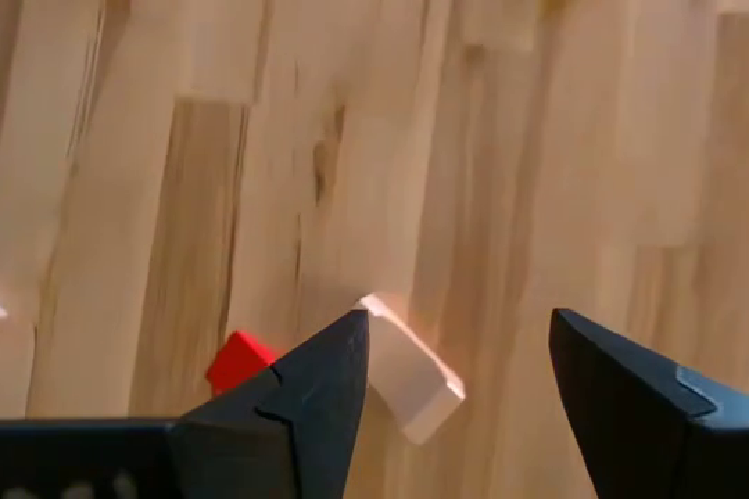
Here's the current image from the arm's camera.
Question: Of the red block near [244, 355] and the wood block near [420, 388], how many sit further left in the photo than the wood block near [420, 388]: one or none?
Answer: one

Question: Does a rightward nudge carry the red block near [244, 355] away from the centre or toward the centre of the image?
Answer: toward the centre

